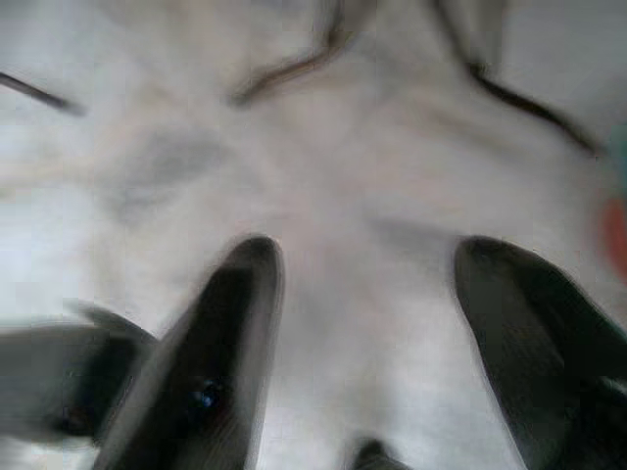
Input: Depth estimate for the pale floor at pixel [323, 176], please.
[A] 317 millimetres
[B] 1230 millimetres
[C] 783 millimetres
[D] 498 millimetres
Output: [C]
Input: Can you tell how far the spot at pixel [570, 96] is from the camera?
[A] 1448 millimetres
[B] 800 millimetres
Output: [B]
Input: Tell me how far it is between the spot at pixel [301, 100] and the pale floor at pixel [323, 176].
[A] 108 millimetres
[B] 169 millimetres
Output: [B]
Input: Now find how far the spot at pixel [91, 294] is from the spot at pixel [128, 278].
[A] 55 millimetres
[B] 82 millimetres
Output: [B]
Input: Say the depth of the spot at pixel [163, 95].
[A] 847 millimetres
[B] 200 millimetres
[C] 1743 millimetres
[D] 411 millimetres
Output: [A]
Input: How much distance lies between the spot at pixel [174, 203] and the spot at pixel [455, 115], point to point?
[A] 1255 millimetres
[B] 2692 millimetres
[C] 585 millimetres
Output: [C]
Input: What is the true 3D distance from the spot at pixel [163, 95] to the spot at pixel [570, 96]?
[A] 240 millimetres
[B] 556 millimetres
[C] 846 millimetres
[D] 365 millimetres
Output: [C]
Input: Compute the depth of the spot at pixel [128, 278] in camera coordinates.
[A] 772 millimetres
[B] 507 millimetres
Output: [A]
